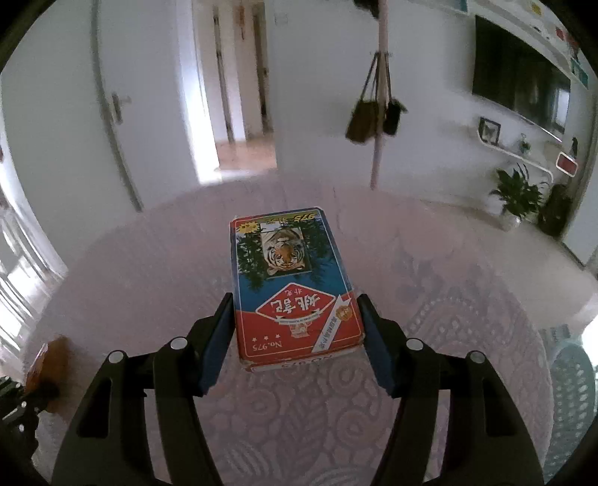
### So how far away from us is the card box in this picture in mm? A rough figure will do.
About 108 mm

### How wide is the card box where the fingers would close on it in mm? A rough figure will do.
About 55 mm

